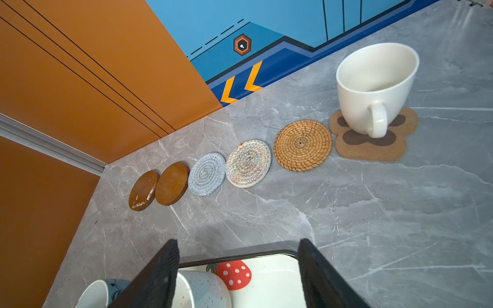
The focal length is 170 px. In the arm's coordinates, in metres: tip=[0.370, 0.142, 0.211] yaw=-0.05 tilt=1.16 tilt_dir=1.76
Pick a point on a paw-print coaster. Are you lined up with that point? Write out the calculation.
Paw-print coaster: at (370, 149)
Going straight down, the gripper lands at: (309, 269)
Offset right in the image ≈ 0.127 m
Offset up in the image ≈ 0.143 m
Image right, in the arm's axes = (cos(yaw), sin(yaw)) = (cos(-0.05), sin(-0.05)) = (0.999, -0.050)
Image up, in the arm's axes = (-sin(yaw), cos(yaw)) = (0.050, 0.999)
Move = offset right × image right + offset up × image up = 0.127 × (0.999, -0.050) + 0.143 × (0.050, 0.999) = (0.134, 0.137) m
New position = tip + move = (0.370, 0.142) + (0.134, 0.137) = (0.504, 0.279) m
Distance to move = √(0.134² + 0.137²) = 0.192 m
Lined up (within 0.02 m)? 0.192 ≥ 0.02, so no
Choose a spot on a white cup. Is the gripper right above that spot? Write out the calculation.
White cup: at (373, 85)
Going straight down, the gripper lands at: (309, 269)
Offset right in the image ≈ 0.158 m
Offset up in the image ≈ 0.216 m
Image right, in the arm's axes = (cos(yaw), sin(yaw)) = (cos(-0.05), sin(-0.05)) = (0.999, -0.050)
Image up, in the arm's axes = (-sin(yaw), cos(yaw)) = (0.050, 0.999)
Move = offset right × image right + offset up × image up = 0.158 × (0.999, -0.050) + 0.216 × (0.050, 0.999) = (0.169, 0.208) m
New position = tip + move = (0.370, 0.142) + (0.169, 0.208) = (0.539, 0.350) m
Distance to move = √(0.169² + 0.208²) = 0.268 m
Lined up (within 0.02 m)? 0.268 ≥ 0.02, so no
